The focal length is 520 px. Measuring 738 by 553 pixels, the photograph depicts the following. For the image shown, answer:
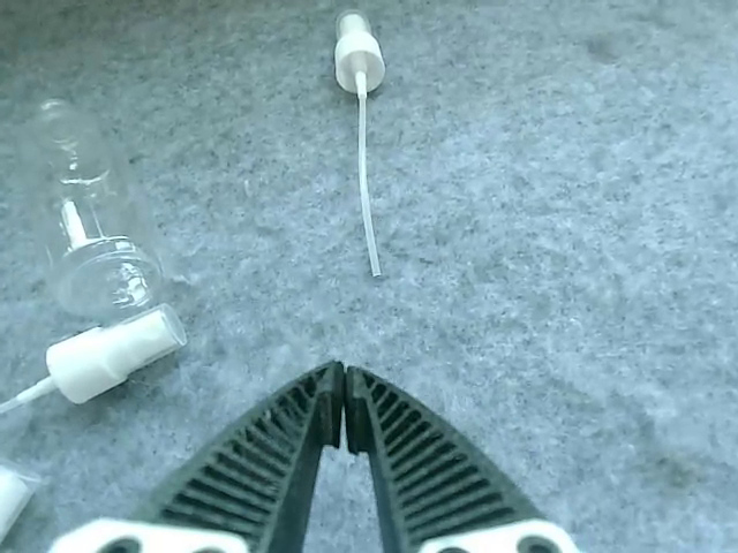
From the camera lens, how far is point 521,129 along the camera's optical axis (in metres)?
0.224

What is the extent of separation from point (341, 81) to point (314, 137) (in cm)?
3.0

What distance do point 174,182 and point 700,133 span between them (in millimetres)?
224

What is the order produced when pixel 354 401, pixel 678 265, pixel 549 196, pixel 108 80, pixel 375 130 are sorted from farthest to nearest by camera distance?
1. pixel 108 80
2. pixel 375 130
3. pixel 549 196
4. pixel 678 265
5. pixel 354 401

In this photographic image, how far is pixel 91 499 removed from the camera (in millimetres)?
170

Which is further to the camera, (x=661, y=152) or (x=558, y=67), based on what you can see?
(x=558, y=67)

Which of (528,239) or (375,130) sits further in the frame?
(375,130)

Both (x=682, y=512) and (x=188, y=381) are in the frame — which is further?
(x=188, y=381)

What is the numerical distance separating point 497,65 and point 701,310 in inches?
5.59

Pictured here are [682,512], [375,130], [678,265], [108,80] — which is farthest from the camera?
[108,80]

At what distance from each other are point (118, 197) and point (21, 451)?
0.364 ft

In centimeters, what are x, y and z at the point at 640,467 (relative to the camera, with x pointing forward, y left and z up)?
(15.2, -7.5, -5.6)

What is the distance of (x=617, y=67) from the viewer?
0.234 m

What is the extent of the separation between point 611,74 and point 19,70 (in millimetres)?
317

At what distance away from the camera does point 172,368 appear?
7.44 inches

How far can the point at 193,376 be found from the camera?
18.6 cm

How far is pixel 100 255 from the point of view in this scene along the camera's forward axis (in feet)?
0.597

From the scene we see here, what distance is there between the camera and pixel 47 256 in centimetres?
22.4

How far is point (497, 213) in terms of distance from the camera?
0.204 meters

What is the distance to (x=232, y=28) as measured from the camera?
287 millimetres

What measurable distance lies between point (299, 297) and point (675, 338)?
0.130 m

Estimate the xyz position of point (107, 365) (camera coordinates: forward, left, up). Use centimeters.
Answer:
(17.7, 9.3, -3.0)

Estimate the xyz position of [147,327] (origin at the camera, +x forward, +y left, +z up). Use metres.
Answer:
(0.182, 0.082, -0.018)
